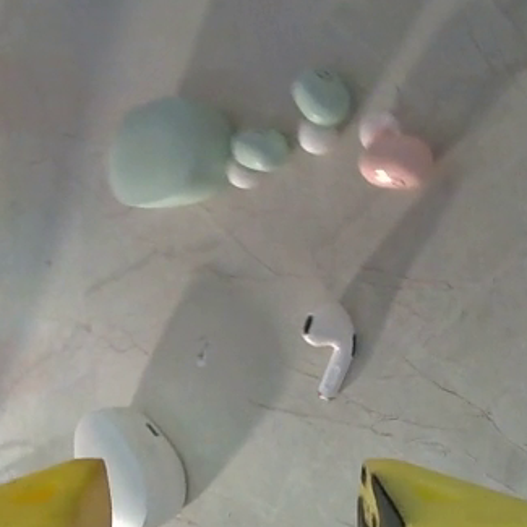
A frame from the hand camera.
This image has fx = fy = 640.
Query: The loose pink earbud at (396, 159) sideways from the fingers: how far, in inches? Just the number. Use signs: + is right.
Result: +1.9
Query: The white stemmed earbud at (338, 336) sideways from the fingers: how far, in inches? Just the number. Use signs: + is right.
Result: +1.4
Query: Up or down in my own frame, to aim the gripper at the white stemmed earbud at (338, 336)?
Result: down
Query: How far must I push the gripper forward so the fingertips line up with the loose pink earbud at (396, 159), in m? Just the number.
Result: 0.108
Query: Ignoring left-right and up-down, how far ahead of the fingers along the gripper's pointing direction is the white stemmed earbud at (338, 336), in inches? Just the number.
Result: 4.1
